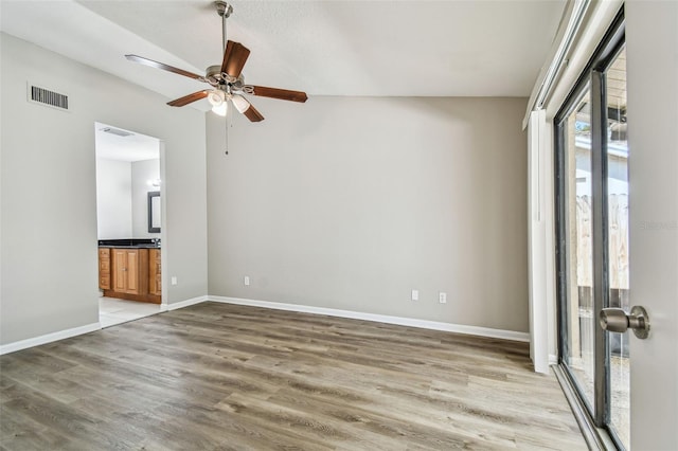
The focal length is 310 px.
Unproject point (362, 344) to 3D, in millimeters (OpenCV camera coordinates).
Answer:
(245, 1224, 3207)

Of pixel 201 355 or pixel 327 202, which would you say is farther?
pixel 327 202

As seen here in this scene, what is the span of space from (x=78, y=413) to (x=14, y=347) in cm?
170

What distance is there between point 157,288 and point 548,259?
5.11m

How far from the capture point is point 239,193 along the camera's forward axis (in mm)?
4750

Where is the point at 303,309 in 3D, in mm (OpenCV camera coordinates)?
(-494, 1173, 4352)

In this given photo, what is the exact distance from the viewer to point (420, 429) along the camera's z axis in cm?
190

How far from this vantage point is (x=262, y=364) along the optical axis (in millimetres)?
2732

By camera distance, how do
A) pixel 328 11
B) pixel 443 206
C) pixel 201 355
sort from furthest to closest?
pixel 443 206, pixel 201 355, pixel 328 11

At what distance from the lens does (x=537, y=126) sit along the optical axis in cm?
253

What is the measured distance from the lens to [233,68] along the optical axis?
223 cm

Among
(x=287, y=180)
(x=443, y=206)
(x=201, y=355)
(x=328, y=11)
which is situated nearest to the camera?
(x=328, y=11)

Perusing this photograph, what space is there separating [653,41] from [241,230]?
4.64 metres

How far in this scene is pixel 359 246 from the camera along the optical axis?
4.03 m

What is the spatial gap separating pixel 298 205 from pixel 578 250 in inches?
124

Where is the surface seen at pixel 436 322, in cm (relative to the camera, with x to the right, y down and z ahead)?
(115, 114, 367)

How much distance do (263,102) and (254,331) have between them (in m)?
3.14

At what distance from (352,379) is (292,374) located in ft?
1.61

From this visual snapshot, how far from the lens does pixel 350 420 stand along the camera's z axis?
197 cm

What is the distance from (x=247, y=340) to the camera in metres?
3.31

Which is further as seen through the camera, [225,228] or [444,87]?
[225,228]

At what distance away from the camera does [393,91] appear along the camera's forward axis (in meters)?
3.62

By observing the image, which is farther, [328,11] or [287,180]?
[287,180]
